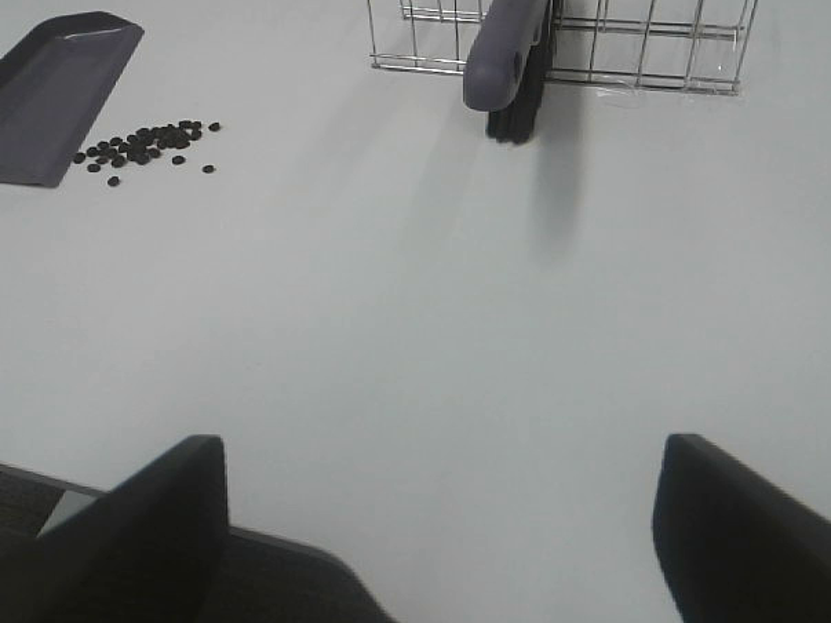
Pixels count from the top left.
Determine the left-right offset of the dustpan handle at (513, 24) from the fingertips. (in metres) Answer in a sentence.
Seen from the wrist camera, the dustpan handle at (513, 24) is offset from the fingertips by 0.044 m to the right.
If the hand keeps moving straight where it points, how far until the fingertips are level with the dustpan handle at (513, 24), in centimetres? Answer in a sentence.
Projected onto the approach axis, the distance from the fingertips to the dustpan handle at (513, 24) comes to 29.7 cm.
